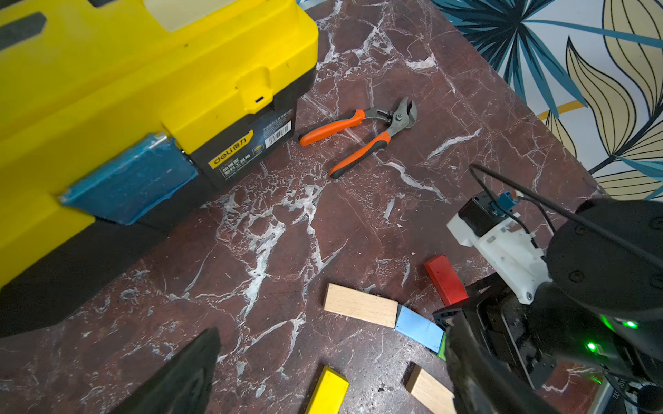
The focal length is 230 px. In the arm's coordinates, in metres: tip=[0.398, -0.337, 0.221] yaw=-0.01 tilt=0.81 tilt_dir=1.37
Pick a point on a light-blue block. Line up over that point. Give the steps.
Light-blue block: pixel (415, 326)
Going straight down, the gripper lands at: (299, 304)
Gap right in the image ≈ 0.142 m
Gap up in the image ≈ -0.026 m
Image right, in the arm's axes = (cos(yaw), sin(yaw)) = (cos(-0.01), sin(-0.01)) = (1.000, -0.010)
Image up, in the arm's axes = (-sin(yaw), cos(yaw)) = (0.010, 1.000)
Move = gap right × image right + gap up × image up = 0.142 × (1.000, -0.010) + (-0.026) × (0.010, 1.000) = (0.142, -0.027) m
Goal = tip + move = (0.398, -0.337) + (0.142, -0.027) = (0.540, -0.364) m
Distance to move = √(0.142² + (-0.027)²) = 0.145 m
Lined up before the move (within 0.02 m)? 0.145 ≥ 0.02, so no
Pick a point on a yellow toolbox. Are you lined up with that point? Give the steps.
Yellow toolbox: pixel (125, 78)
Going straight down, the gripper lands at: (299, 304)
Gap right in the image ≈ -0.114 m
Gap up in the image ≈ 0.122 m
Image right, in the arm's axes = (cos(yaw), sin(yaw)) = (cos(-0.01), sin(-0.01)) = (1.000, -0.010)
Image up, in the arm's axes = (-sin(yaw), cos(yaw)) = (0.010, 1.000)
Move = gap right × image right + gap up × image up = -0.114 × (1.000, -0.010) + 0.122 × (0.010, 1.000) = (-0.113, 0.123) m
Goal = tip + move = (0.398, -0.337) + (-0.113, 0.123) = (0.285, -0.214) m
Distance to move = √((-0.113)² + 0.123²) = 0.167 m
Lined up (within 0.02 m)? 0.167 ≥ 0.02, so no
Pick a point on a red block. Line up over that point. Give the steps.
Red block: pixel (443, 275)
Going straight down, the gripper lands at: (299, 304)
Gap right in the image ≈ 0.188 m
Gap up in the image ≈ 0.033 m
Image right, in the arm's axes = (cos(yaw), sin(yaw)) = (cos(-0.01), sin(-0.01)) = (1.000, -0.010)
Image up, in the arm's axes = (-sin(yaw), cos(yaw)) = (0.010, 1.000)
Move = gap right × image right + gap up × image up = 0.188 × (1.000, -0.010) + 0.033 × (0.010, 1.000) = (0.188, 0.031) m
Goal = tip + move = (0.398, -0.337) + (0.188, 0.031) = (0.586, -0.306) m
Distance to move = √(0.188² + 0.031²) = 0.191 m
Lined up before the move (within 0.02 m)? 0.191 ≥ 0.02, so no
